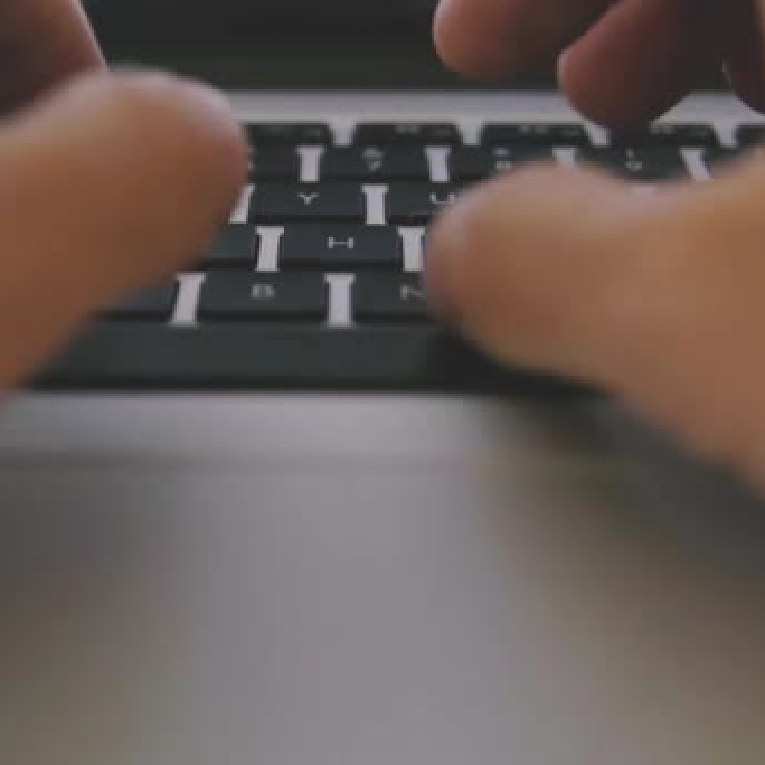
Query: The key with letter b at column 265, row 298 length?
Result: 1.6 centimetres
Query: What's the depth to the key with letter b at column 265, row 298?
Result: 27.3 centimetres
